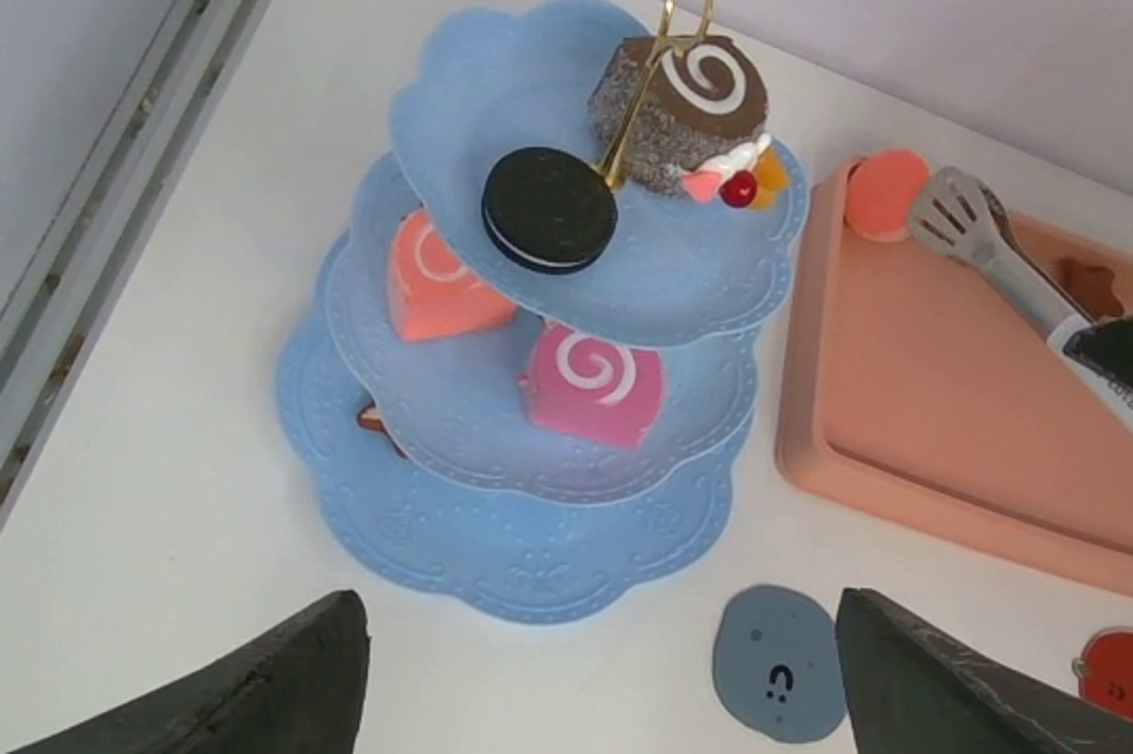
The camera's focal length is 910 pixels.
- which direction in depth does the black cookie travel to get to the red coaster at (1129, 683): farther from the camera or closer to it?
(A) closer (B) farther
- B
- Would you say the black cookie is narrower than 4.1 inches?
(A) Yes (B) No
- A
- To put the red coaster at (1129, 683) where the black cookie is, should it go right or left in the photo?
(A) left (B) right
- A
